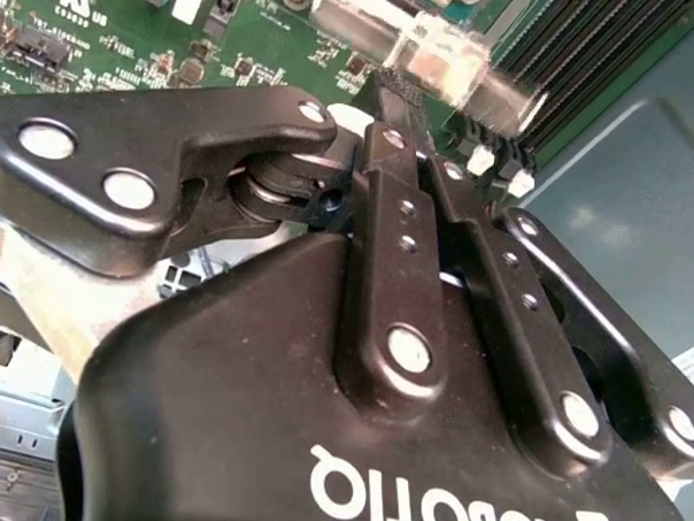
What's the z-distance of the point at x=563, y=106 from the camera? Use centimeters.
That's 19.9cm.
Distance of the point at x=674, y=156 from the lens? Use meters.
0.171m, roughly.
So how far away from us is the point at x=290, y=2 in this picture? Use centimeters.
17.5cm, roughly.
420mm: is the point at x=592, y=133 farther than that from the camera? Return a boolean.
False
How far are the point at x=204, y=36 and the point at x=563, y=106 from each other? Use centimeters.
The distance is about 13.2cm.
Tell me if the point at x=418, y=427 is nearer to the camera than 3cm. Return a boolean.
False
